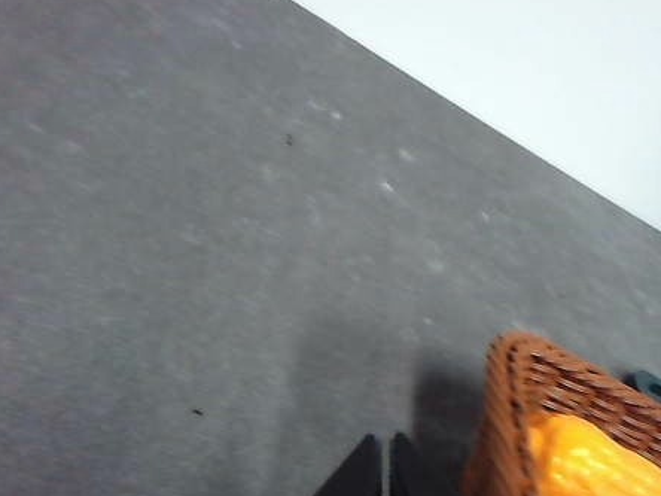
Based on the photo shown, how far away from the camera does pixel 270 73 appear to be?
0.546 metres

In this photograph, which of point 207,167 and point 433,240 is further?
point 433,240

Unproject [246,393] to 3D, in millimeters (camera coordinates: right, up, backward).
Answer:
(-35, -61, -284)

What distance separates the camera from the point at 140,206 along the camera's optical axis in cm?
34.2

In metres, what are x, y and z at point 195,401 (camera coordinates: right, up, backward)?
(-0.052, -0.060, -0.268)

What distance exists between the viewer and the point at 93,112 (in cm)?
38.1

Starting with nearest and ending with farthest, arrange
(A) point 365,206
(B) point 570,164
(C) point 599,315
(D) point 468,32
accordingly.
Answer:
(A) point 365,206 → (C) point 599,315 → (D) point 468,32 → (B) point 570,164

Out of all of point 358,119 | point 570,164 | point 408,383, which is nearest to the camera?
point 408,383

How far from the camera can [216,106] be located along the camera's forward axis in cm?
45.8

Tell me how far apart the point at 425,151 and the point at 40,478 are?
1.475 feet

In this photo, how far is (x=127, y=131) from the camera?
384 millimetres

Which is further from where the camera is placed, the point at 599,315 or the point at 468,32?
the point at 468,32

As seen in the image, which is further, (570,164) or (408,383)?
(570,164)

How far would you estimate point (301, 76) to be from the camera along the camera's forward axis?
0.576 metres

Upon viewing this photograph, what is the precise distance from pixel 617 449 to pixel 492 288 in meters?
0.204

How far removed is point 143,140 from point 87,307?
0.446 feet

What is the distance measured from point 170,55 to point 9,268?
0.811 feet

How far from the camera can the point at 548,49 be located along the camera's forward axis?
71.6 centimetres

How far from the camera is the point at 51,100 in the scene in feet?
1.209

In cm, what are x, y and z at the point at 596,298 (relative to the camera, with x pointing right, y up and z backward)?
(22.6, -4.3, -55.7)

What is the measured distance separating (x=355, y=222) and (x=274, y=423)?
0.188 meters

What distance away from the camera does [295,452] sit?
272 millimetres

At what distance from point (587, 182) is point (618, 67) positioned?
5.51 inches
